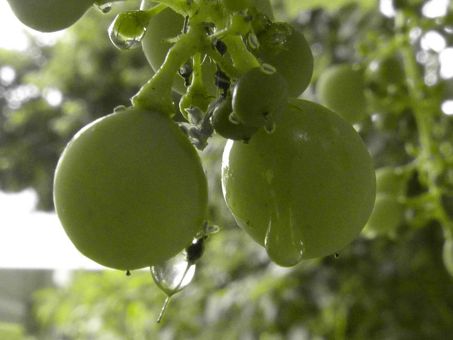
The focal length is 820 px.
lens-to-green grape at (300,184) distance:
0.090 m
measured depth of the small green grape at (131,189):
0.085 m
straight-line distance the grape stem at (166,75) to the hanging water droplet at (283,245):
0.022 m
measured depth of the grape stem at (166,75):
0.090 m
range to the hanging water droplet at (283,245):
0.088 m
